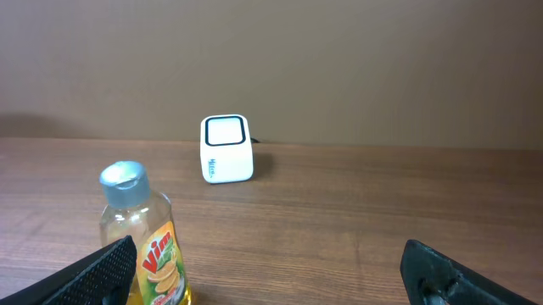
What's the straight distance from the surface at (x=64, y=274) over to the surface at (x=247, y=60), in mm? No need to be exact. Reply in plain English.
Taking depth into account, the surface at (x=64, y=274) and the surface at (x=247, y=60) are 549 mm apart.
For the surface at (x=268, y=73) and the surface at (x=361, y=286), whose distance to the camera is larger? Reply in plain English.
In terms of distance to the camera, between the surface at (x=268, y=73) and the surface at (x=361, y=286) the larger belongs to the surface at (x=268, y=73).
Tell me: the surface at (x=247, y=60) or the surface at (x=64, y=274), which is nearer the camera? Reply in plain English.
Between the surface at (x=247, y=60) and the surface at (x=64, y=274), the one that comes first in depth is the surface at (x=64, y=274).
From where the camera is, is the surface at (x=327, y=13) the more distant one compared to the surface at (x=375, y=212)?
Yes
